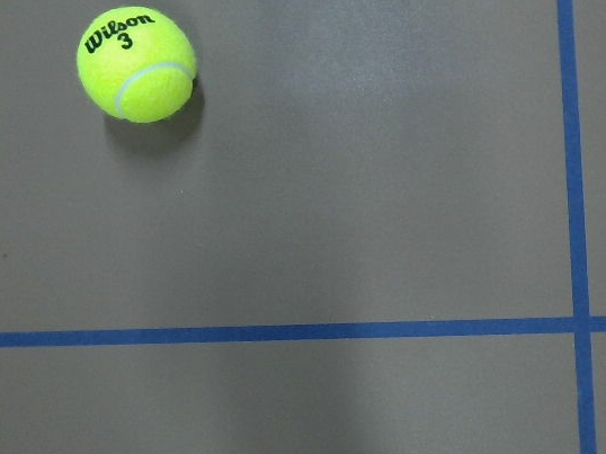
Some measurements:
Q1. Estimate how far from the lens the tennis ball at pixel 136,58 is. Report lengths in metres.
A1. 0.288 m

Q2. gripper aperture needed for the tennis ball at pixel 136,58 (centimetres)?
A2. 6.7 cm

